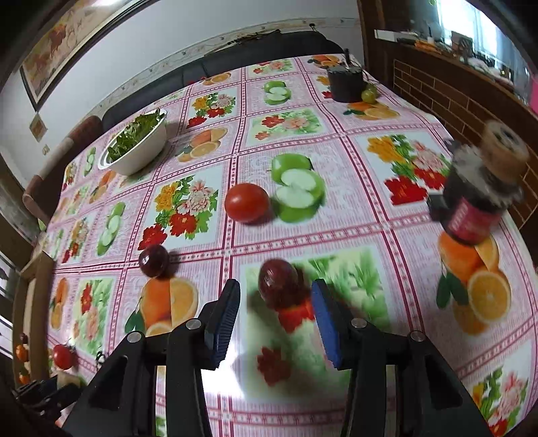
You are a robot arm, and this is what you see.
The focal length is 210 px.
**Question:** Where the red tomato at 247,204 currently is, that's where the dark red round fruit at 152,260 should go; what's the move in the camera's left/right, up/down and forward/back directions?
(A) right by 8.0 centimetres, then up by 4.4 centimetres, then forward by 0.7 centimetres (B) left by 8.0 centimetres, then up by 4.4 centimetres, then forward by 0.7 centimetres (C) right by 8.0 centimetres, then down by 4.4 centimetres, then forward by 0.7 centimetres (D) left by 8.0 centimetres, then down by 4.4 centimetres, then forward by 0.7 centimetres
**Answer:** A

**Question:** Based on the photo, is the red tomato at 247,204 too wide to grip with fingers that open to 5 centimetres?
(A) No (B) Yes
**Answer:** A

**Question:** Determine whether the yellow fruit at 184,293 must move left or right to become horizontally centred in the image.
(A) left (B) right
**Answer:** B

